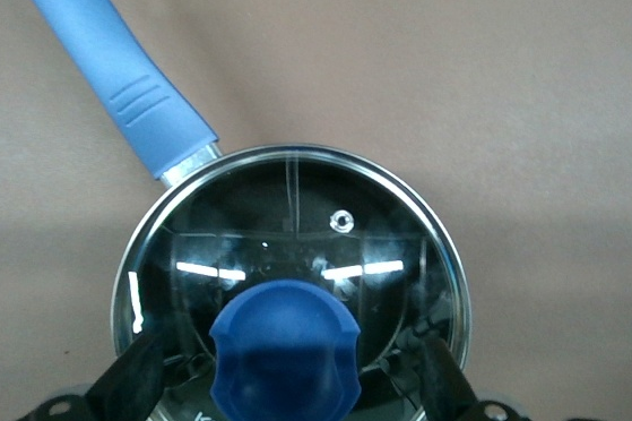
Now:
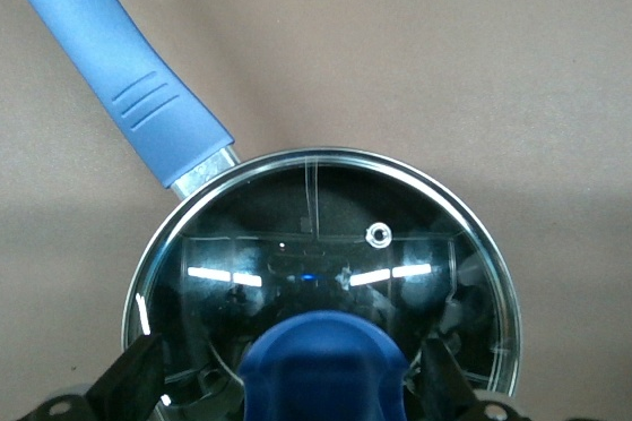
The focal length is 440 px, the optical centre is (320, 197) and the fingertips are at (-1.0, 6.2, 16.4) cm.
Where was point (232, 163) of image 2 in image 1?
[215, 157]
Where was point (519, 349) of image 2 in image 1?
[468, 340]
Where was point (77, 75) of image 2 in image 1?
[80, 80]
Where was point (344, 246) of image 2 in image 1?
[320, 242]
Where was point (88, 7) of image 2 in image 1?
[92, 18]
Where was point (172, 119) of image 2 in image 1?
[163, 117]
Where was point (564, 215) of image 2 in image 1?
[526, 216]
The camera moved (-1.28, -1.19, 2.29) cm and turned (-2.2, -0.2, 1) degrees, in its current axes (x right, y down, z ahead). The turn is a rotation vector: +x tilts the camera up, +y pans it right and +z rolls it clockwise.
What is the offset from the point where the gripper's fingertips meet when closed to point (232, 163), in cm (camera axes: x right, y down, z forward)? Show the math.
In image 1: (215, 157)
Lens distortion: small
Without the rotation = (215, 157) rotated by (2.2, 0.2, -1) degrees = (215, 142)
Parallax in y = 142 − 163 = -21 px
Pixels from centre = 142 − 197 = -55 px
Depth = (focal length × move down − pixels from centre × move ahead) ÷ parallax = (440 × (-1.19) − (-55) × 2.29) ÷ (-21) = (-523.6 − (-125.95)) ÷ (-21) = -397.65 ÷ (-21) = 18.9 cm
Right of the camera = (x − centre x) × depth ÷ focal length = (232 − 320) × 18.9 ÷ 440 = -3.8 cm
Down from the camera = (y − centre y) × depth ÷ focal length = (163 − 197) × 18.9 ÷ 440 = -1.5 cm
From the fingertips = (right, down, depth) − fingertips = (-3.8, -1.5, 18.9) − (-1.0, 6.2, 16.4) = (-2.8, -7.7, 2.5) cm
Is that point where the fingertips would close? no
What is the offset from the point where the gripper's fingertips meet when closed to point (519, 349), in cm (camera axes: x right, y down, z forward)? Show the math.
In image 1: (468, 340)
Lens distortion: small
Without the rotation = (468, 340) rotated by (2.2, 0.2, -1) degrees = (470, 319)
Parallax in x = 470 − 519 = -49 px
Pixels from centre = 470 − 320 = 150 px
Depth = (focal length × move right − pixels from centre × move ahead) ÷ parallax = (440 × (-1.28) − 150 × 2.29) ÷ (-49) = (-563.2 − 343.5) ÷ (-49) = -906.7 ÷ (-49) = 18.5 cm
Right of the camera = (x − centre x) × depth ÷ focal length = (519 − 320) × 18.5 ÷ 440 = 8.4 cm
Down from the camera = (y − centre y) × depth ÷ focal length = (349 − 197) × 18.5 ÷ 440 = 6.4 cm
From the fingertips = (right, down, depth) − fingertips = (8.4, 6.4, 18.5) − (-1.0, 6.2, 16.4) = (9.4, 0.2, 2.1) cm
Is that point where the fingertips would close? no
